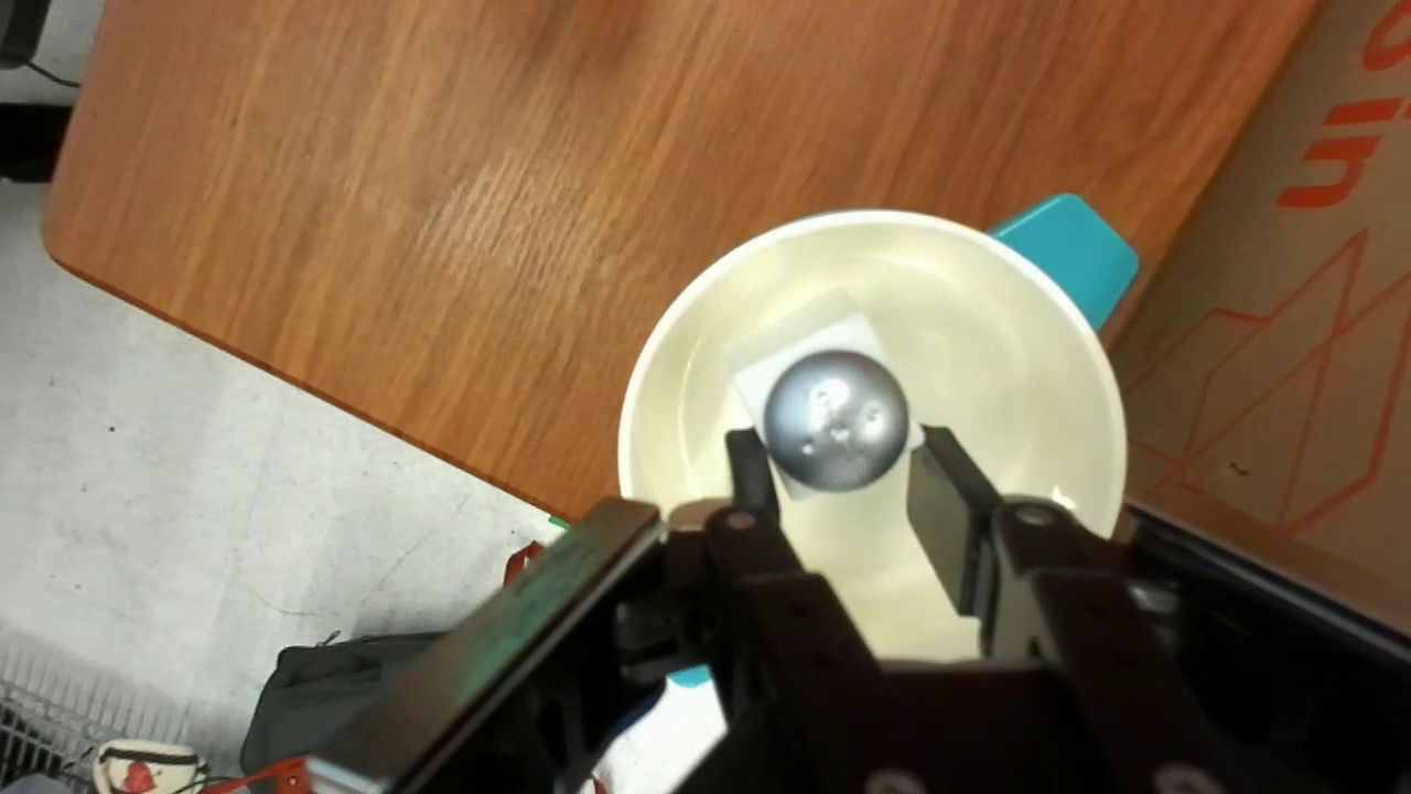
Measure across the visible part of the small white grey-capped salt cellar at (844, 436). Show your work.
Physical size ≈ 2.8 cm
Endpoints: (799, 361), (872, 482)
Apparent size = √((872 − 799)² + (482 − 361)²) = 141 px
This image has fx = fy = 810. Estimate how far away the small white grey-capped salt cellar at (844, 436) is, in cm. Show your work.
Distance = focal length × physical size / apparent size = 810 × 2.8 / 141 = 16.1 cm
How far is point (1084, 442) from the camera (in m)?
0.204
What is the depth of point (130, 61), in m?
0.263
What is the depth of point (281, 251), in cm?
26.8
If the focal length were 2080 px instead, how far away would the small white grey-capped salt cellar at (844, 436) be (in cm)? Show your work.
Distance = focal length × physical size / apparent size = 2080 × 2.8 / 141 = 41.3 cm
